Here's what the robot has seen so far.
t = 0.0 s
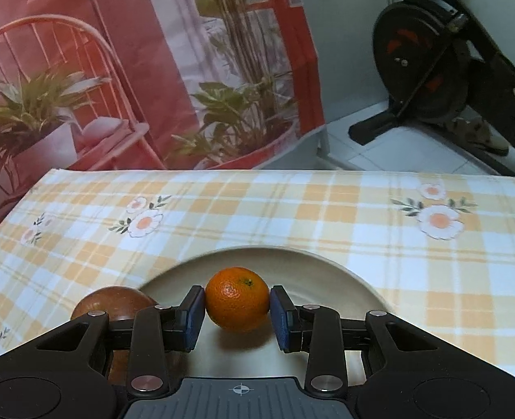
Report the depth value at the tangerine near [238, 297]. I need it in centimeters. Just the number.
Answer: 12.9
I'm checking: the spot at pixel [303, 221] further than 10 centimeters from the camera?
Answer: Yes.
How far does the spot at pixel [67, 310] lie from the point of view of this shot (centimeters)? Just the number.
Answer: 22.6
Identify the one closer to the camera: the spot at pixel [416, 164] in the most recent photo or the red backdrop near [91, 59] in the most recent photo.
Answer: red backdrop near [91, 59] in the most recent photo
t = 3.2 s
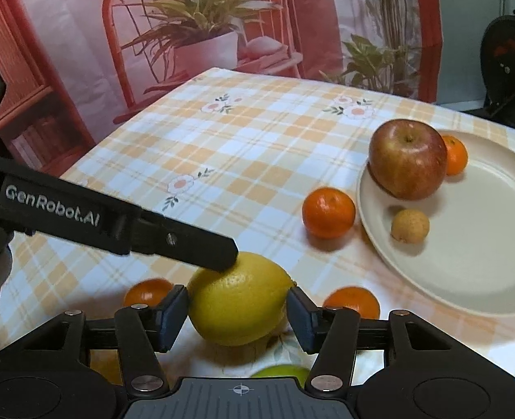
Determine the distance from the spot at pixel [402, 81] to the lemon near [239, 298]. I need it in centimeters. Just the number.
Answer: 89.8
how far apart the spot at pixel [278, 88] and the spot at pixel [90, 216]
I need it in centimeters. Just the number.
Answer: 41.3
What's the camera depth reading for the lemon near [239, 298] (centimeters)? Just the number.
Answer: 13.2
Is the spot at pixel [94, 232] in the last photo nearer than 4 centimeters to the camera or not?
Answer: No.
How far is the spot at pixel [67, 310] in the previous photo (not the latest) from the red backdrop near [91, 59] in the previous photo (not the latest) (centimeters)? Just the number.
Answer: 48.7
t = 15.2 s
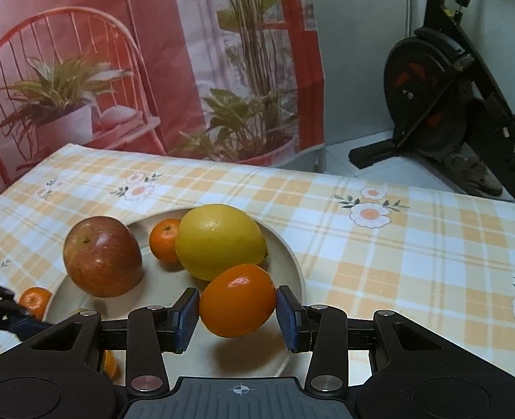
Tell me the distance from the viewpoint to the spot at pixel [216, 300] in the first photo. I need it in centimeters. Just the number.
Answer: 13.1
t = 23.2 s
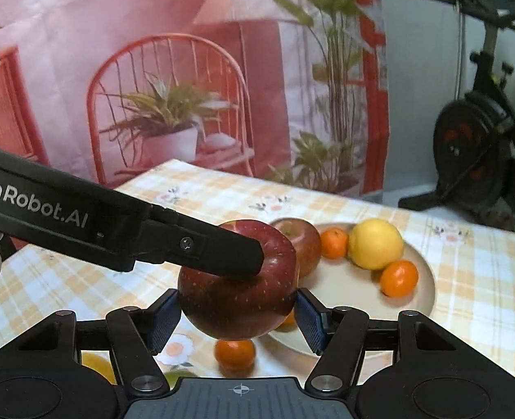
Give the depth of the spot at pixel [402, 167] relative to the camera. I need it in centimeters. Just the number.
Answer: 141.7
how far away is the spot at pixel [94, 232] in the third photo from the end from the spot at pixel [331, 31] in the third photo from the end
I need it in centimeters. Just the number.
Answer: 75.6
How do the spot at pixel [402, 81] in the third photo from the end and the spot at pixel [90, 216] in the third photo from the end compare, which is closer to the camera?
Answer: spot at pixel [90, 216] in the third photo from the end
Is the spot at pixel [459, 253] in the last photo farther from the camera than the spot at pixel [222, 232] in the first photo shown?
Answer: Yes.
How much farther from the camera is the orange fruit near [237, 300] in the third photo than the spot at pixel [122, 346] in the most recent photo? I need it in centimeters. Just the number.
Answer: 5.9
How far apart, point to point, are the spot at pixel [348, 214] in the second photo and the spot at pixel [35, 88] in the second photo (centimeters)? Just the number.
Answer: 66.0
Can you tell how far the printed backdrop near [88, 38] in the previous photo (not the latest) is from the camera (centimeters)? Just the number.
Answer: 50.8
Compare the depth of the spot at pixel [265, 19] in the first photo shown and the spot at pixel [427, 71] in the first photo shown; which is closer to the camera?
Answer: spot at pixel [265, 19] in the first photo shown
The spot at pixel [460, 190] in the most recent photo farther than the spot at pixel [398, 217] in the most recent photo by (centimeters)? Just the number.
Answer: 74.1
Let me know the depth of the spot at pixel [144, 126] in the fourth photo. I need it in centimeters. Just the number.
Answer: 69.6
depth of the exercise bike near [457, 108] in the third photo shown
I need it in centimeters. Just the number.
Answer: 84.1
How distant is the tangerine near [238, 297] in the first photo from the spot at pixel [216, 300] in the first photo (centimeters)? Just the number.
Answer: 1.0
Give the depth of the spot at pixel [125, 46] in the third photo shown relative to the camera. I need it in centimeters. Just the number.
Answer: 56.3
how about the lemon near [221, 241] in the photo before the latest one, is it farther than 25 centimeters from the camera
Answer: No.
